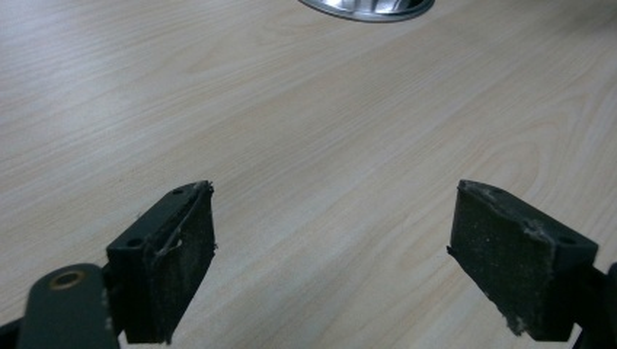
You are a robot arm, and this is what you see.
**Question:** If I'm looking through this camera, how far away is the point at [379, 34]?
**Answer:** 25.6 cm

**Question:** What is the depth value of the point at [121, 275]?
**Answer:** 6.2 cm

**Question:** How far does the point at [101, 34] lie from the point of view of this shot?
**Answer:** 22.3 cm

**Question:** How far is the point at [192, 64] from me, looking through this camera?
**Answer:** 21.2 cm

